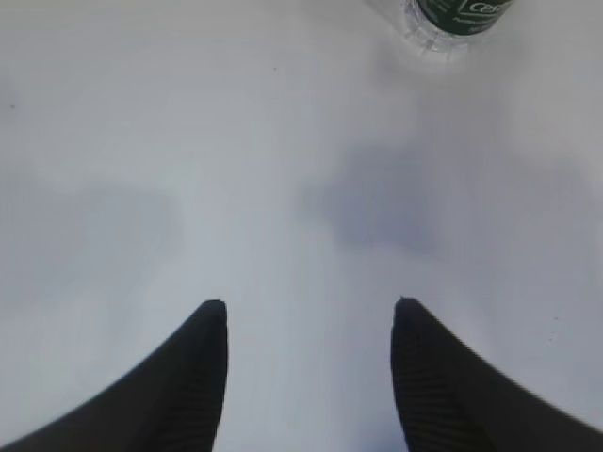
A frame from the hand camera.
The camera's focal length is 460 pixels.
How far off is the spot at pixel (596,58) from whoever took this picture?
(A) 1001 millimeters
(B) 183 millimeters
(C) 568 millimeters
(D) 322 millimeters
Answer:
(D)
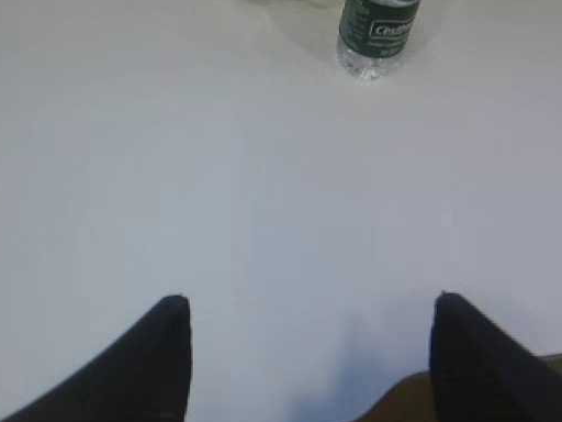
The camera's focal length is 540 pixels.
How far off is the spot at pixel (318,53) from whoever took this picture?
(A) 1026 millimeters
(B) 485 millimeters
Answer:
(B)
